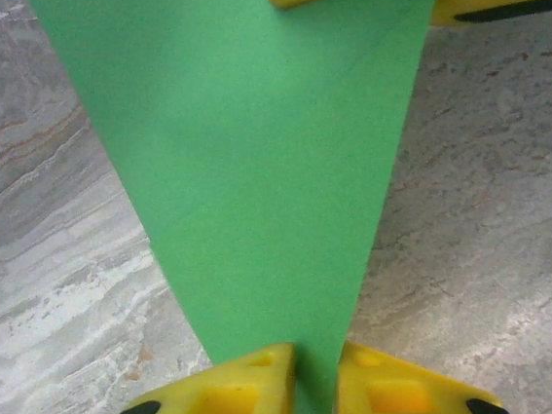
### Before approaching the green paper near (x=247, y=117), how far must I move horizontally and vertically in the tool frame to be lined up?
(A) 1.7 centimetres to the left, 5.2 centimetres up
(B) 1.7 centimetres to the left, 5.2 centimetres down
(A)

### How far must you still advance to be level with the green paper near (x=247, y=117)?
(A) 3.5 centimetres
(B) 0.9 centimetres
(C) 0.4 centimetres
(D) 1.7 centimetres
(A)

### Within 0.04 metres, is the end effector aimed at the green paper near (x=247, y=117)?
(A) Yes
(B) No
(B)

